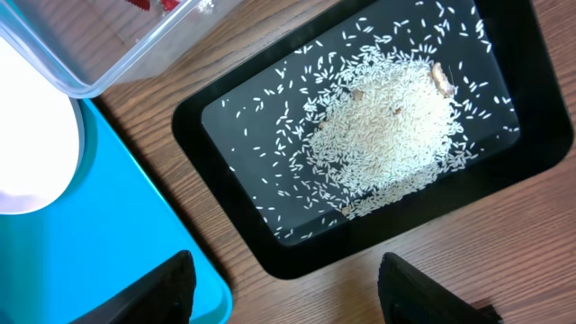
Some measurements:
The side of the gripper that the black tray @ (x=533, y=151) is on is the right.
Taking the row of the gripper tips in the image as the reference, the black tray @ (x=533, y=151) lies above it.
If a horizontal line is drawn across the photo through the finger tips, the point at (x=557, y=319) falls below it.
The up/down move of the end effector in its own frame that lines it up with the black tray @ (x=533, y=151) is 0.026 metres down.
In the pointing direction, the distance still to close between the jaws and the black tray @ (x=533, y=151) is 0.161 metres.
